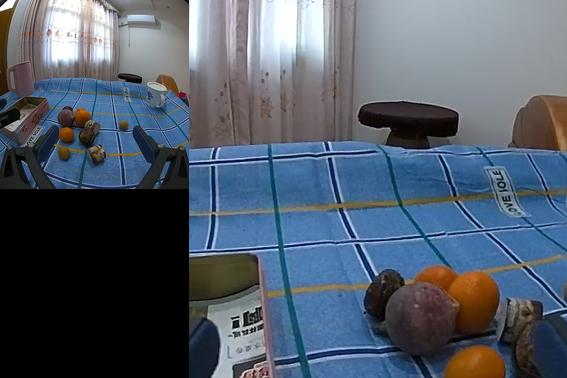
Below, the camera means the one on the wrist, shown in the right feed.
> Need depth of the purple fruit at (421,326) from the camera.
0.231 m, roughly.
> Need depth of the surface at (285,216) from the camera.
0.434 m, roughly.
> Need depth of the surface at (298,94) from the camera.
2.097 m, roughly.
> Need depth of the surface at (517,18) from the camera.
2.251 m, roughly.
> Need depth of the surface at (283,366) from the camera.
0.231 m, roughly.
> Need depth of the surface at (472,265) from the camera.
0.364 m, roughly.
